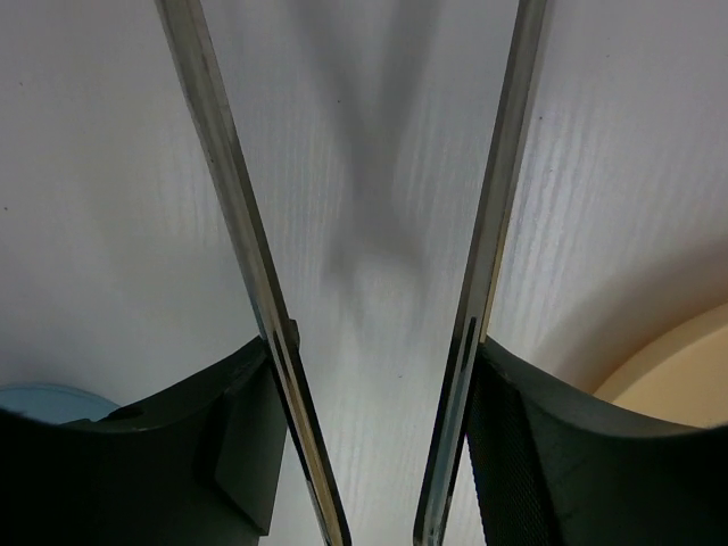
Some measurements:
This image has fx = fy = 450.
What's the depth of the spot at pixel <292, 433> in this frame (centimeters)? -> 19.9
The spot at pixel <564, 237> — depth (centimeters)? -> 16.0
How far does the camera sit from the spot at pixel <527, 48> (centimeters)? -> 13.2
